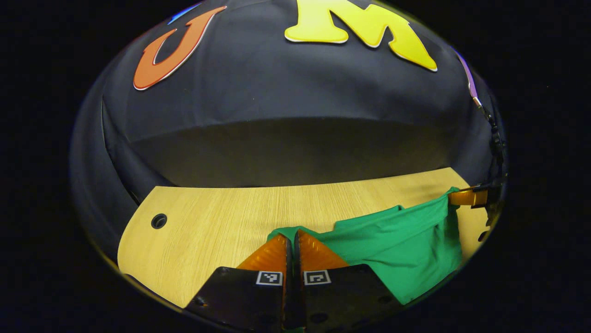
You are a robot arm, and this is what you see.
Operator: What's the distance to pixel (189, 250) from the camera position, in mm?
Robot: 161 millimetres
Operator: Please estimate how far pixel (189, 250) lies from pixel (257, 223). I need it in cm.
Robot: 13.8 centimetres
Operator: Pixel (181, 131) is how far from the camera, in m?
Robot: 0.223 metres
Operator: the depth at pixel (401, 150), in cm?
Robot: 25.7 centimetres
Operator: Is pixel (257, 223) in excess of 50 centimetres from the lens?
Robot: no
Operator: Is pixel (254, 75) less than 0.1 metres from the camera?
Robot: no
